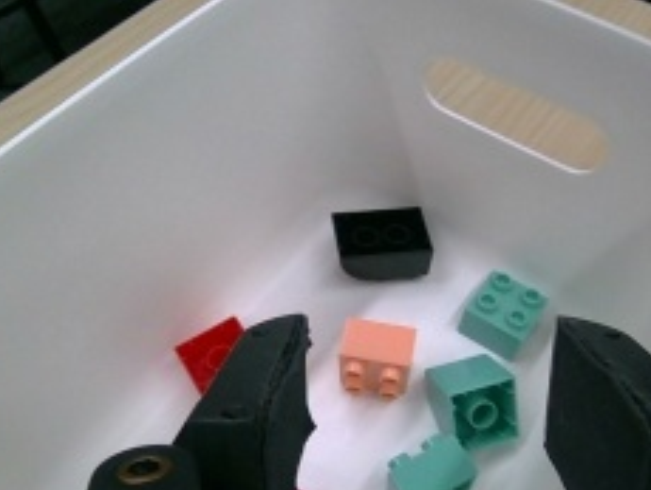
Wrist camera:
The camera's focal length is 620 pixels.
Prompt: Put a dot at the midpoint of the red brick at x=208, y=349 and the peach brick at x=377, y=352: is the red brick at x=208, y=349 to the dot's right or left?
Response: left

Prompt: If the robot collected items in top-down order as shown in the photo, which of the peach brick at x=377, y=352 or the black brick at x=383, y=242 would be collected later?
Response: the peach brick

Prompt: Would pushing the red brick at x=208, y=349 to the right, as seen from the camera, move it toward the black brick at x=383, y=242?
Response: yes

